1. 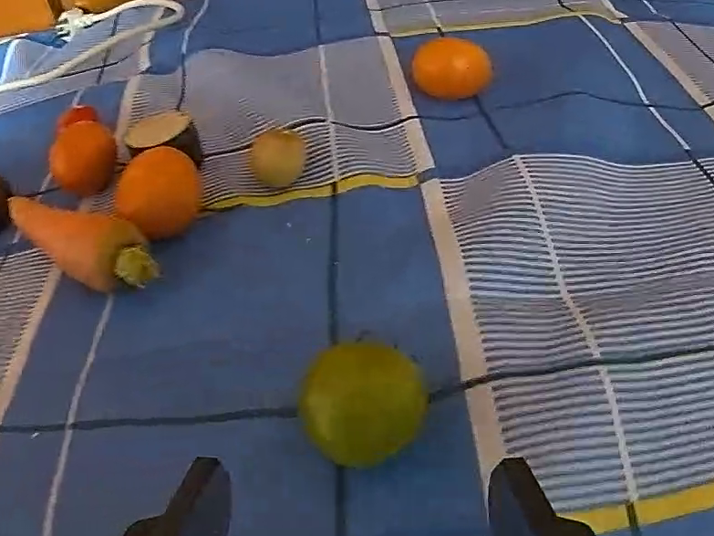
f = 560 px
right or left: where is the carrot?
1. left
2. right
1.
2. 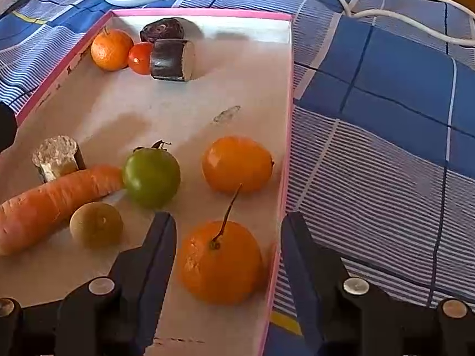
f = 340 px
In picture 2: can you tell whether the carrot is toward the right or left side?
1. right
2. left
2.
